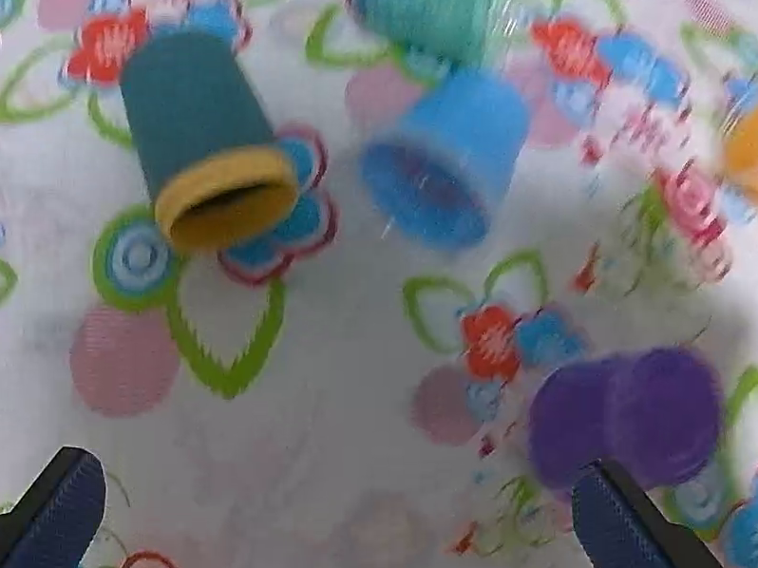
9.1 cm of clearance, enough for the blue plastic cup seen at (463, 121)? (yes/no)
yes

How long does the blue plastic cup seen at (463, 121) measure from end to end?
9.0 cm

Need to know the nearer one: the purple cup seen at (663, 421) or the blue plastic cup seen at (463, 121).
the purple cup

